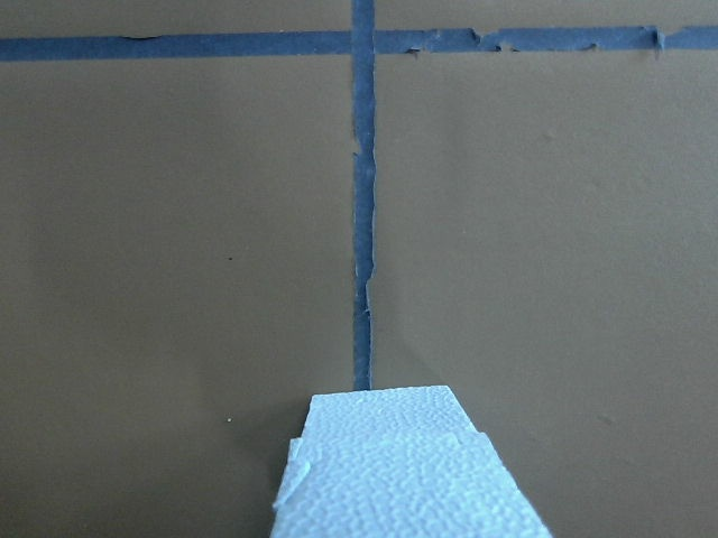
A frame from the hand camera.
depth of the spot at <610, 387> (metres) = 0.231
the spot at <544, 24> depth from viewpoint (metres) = 0.224
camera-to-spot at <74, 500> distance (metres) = 0.234
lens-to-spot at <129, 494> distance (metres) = 0.234
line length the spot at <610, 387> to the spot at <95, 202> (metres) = 0.241
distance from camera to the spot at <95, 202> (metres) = 0.229
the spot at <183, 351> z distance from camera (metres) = 0.232
